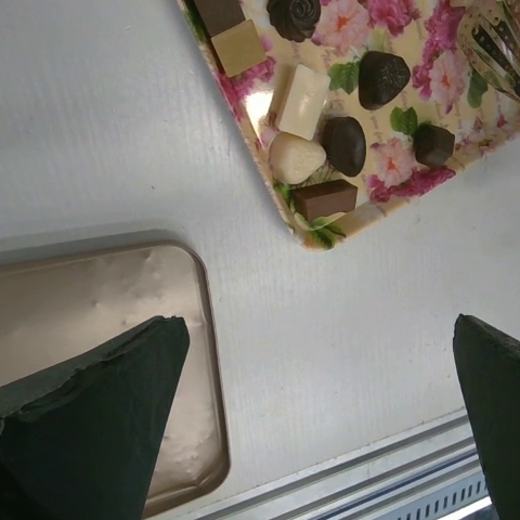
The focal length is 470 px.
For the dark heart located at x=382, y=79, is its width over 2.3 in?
Nope
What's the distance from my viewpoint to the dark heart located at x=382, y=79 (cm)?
About 27 cm
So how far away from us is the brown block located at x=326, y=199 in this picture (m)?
About 0.28 m
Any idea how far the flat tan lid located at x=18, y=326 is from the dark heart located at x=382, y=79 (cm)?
About 24 cm
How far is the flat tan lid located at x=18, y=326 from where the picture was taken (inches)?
About 10 in
